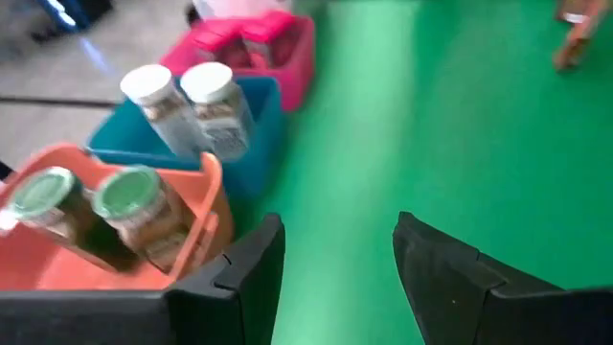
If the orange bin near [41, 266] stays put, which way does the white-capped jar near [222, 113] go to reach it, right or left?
left
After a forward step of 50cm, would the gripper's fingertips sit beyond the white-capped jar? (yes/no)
yes
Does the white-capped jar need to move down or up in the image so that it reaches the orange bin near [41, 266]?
down
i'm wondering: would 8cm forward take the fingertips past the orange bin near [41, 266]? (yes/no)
no
